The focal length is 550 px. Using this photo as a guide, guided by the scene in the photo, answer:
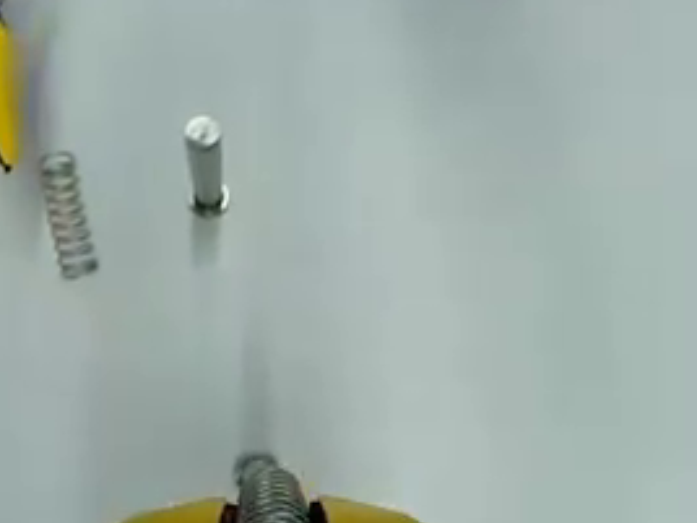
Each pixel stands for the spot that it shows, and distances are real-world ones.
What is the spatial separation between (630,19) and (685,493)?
11.16 inches

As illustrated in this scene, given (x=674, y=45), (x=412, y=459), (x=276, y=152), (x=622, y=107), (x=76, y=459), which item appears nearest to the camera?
(x=76, y=459)

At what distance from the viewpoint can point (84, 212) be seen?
0.204 meters

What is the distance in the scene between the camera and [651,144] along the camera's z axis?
276mm

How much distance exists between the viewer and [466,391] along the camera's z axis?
21.4cm

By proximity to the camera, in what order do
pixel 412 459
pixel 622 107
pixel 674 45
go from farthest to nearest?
pixel 674 45 → pixel 622 107 → pixel 412 459

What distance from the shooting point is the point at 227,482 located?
0.186m

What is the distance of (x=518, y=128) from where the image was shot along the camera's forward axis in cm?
25.7

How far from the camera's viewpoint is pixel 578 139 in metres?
0.264

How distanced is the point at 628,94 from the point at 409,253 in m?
0.179

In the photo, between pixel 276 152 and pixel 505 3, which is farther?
pixel 505 3

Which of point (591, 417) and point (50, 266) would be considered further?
point (591, 417)

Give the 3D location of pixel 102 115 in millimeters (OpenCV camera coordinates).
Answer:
(-106, -65, 218)

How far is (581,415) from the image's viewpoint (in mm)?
222

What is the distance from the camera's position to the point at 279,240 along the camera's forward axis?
0.217m

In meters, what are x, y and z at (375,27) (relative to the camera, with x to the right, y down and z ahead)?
(0.017, -0.117, 0.259)

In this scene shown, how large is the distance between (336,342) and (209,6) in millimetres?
173

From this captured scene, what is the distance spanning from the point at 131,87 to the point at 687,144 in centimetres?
31.2

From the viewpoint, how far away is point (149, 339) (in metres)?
0.196

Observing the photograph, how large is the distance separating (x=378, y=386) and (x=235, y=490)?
0.067 meters

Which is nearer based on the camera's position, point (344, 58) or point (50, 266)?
point (50, 266)

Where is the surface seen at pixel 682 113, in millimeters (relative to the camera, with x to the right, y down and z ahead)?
(214, -90, 292)

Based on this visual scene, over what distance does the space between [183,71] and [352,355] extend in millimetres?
145
